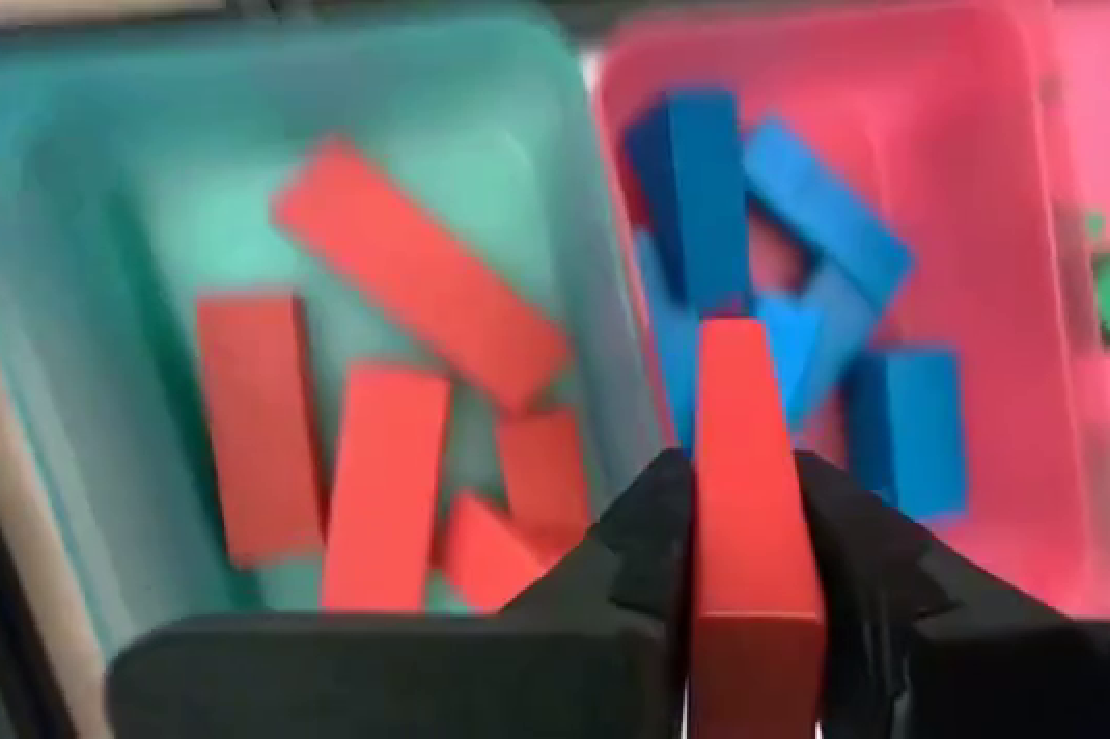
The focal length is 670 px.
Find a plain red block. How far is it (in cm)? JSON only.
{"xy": [758, 617], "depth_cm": 7.1}
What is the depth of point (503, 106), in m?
0.207
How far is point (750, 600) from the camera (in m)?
0.072
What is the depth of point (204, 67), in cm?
15.1
